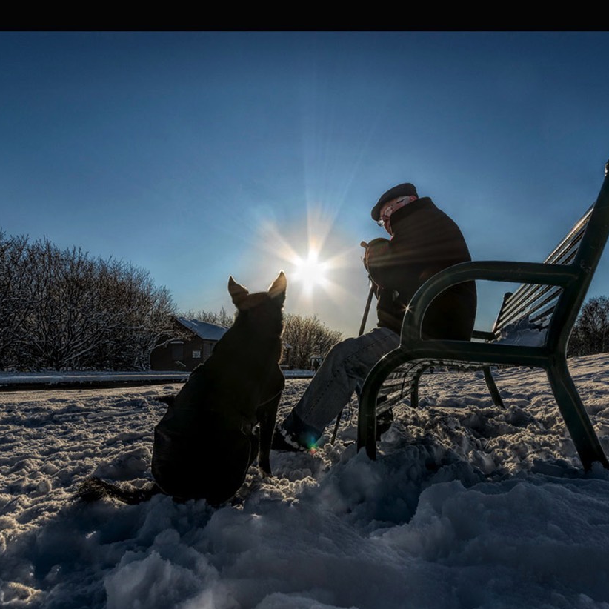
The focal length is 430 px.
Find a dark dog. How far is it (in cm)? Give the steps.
Pixel: (225, 404)
Endpoints: (184, 498), (282, 273)
Span in the image = √((282 - 184)² + (498 - 273)²) = 245 px
Real span ≈ 68.7 cm
Depth = focal length · real span / span in the image = 430 · 68.7 / 245 = 120.6 cm
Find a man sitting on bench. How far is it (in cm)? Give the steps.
Pixel: (394, 290)
Endpoints: (298, 450), (445, 215)
Span in the image = √((445 - 298)² + (450 - 215)²) = 277 px
Real span ≈ 102.9 cm
Depth = focal length · real span / span in the image = 430 · 102.9 / 277 = 159.7 cm
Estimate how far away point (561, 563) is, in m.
0.78
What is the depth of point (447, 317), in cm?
149.9
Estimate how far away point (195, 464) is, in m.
1.10
